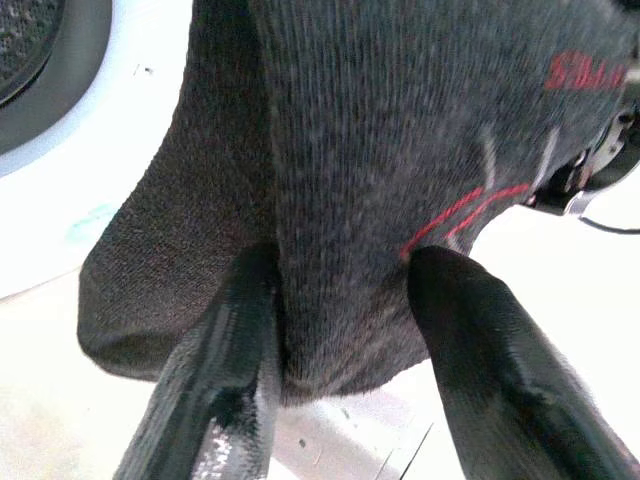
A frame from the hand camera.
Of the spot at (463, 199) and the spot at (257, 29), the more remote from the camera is the spot at (463, 199).
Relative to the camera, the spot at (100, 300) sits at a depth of 11.6 cm.
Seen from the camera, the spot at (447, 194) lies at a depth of 9.3 cm.
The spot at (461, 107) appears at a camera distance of 8.0 cm.
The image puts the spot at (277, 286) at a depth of 7.5 cm.
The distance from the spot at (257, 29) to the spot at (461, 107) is 4.2 cm.
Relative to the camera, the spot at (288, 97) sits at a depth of 6.4 cm.
